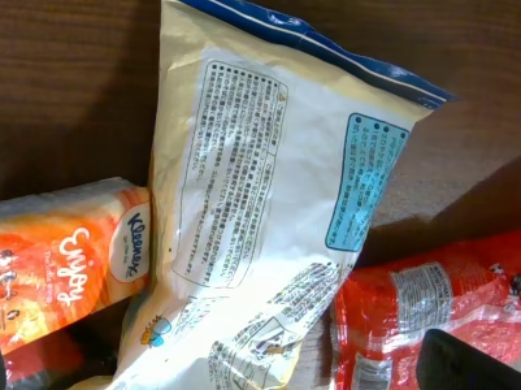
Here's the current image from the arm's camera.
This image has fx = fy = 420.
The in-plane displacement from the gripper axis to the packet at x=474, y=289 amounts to 0.140 meters right and 0.066 meters down.
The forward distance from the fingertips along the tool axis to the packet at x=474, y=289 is 0.111 meters.
